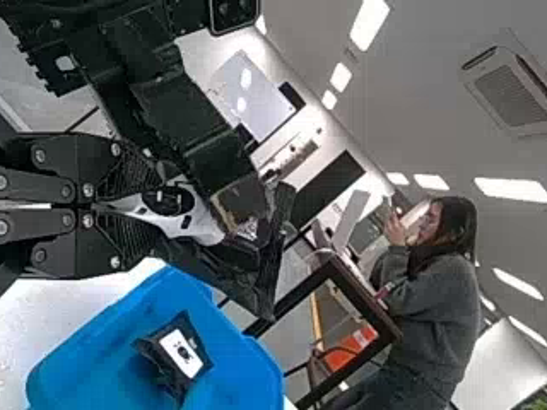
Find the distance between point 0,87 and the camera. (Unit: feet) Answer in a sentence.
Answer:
From the viewpoint of this photo, point 0,87 is 7.8 feet away.
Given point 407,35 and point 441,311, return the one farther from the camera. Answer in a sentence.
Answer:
Of the pair point 407,35 and point 441,311, the one farther out is point 407,35.
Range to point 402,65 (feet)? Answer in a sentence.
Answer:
The camera depth at point 402,65 is 12.6 feet.
